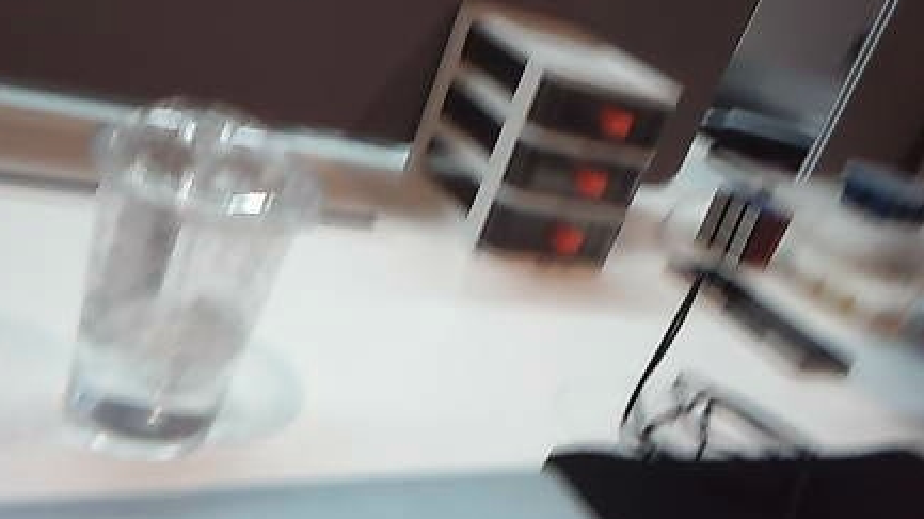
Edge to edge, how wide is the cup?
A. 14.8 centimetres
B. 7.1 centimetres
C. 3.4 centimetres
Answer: B. 7.1 centimetres
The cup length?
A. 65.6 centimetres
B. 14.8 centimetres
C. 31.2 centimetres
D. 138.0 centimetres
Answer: B. 14.8 centimetres
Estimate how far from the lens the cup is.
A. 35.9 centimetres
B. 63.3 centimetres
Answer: A. 35.9 centimetres
